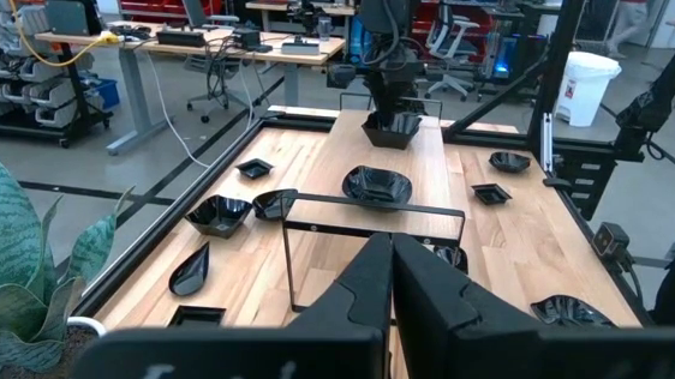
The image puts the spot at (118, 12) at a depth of 4.52m.
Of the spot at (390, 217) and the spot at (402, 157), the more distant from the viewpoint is the spot at (402, 157).
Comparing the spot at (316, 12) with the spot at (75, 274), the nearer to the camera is the spot at (75, 274).
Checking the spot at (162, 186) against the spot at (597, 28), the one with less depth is the spot at (162, 186).
